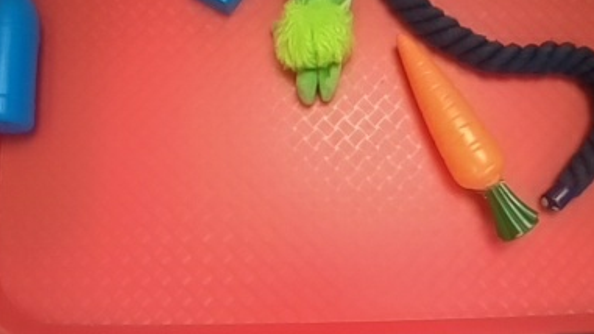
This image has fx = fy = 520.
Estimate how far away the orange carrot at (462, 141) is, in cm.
29.0
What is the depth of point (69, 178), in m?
0.30
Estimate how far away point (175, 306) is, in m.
0.29
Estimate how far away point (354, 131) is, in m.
0.30
